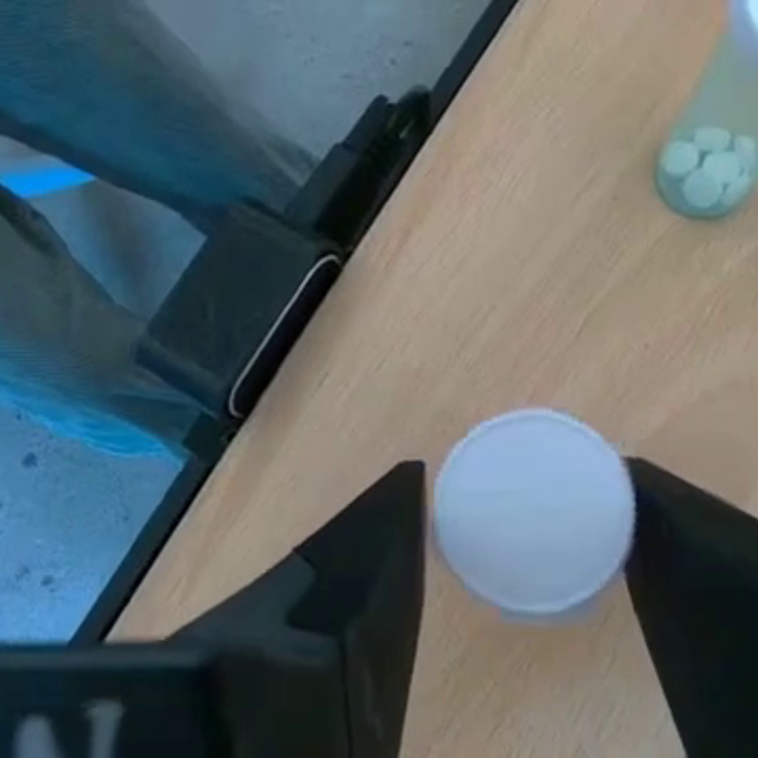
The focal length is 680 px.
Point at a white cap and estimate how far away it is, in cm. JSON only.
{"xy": [535, 493], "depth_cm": 8.4}
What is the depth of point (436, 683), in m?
0.144
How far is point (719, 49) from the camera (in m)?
0.116
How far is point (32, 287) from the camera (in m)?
0.519
